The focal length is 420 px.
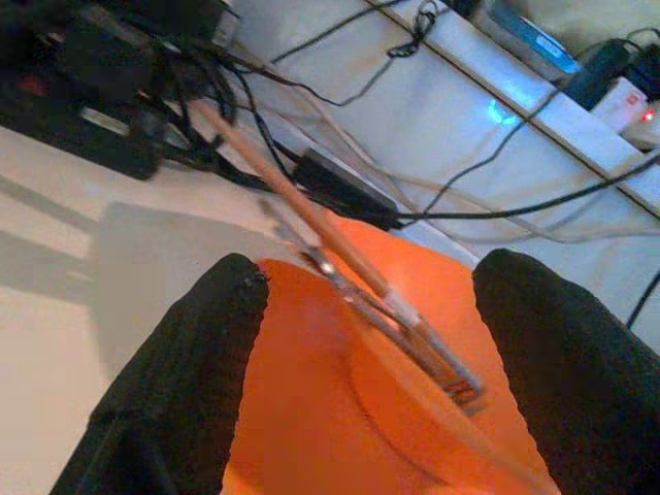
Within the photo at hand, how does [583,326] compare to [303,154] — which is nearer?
[583,326]

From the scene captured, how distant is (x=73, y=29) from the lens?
0.728 feet

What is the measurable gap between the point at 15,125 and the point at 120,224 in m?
0.09

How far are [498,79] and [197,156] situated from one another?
13.53 inches

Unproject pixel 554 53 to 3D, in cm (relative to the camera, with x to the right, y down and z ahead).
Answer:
(22.1, -19.3, 40.9)

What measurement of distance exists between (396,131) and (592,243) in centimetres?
27.9

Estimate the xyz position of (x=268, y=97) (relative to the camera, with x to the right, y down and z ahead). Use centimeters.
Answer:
(-7.8, -18.7, 51.7)

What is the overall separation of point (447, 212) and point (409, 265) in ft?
0.81

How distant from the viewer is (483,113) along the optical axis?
48.7cm

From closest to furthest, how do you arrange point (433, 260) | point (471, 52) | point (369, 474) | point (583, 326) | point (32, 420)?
1. point (583, 326)
2. point (32, 420)
3. point (369, 474)
4. point (433, 260)
5. point (471, 52)

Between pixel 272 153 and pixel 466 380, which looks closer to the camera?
pixel 466 380

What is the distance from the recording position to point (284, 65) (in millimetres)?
508

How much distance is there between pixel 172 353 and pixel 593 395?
0.07 meters

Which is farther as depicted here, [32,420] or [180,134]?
[180,134]

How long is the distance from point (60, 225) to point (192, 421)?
17.7 centimetres

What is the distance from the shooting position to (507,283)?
90mm

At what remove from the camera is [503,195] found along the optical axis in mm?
509

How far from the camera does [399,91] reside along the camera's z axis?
19.54 inches

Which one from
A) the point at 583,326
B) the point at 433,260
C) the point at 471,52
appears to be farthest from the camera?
the point at 471,52

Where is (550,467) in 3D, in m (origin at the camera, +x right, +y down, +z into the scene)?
(0.039, 0.039, 0.074)

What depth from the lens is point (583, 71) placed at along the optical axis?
1.661ft

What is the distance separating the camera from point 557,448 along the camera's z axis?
0.07 meters

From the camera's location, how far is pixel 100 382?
0.483 ft
